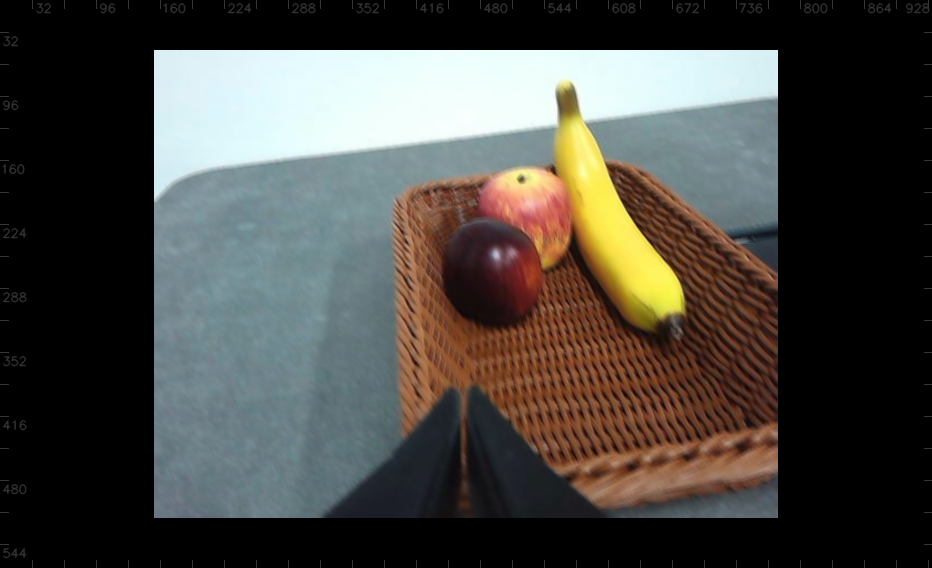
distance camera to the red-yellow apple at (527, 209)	337 millimetres.
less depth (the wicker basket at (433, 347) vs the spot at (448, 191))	The wicker basket at (433, 347).
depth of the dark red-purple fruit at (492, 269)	296 millimetres.
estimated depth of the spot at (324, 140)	677 millimetres.
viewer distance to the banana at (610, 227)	337 millimetres.
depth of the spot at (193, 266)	443 millimetres.
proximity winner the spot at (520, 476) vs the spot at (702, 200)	The spot at (520, 476).
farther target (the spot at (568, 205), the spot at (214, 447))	The spot at (568, 205).
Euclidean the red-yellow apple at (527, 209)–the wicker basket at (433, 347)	134 millimetres.
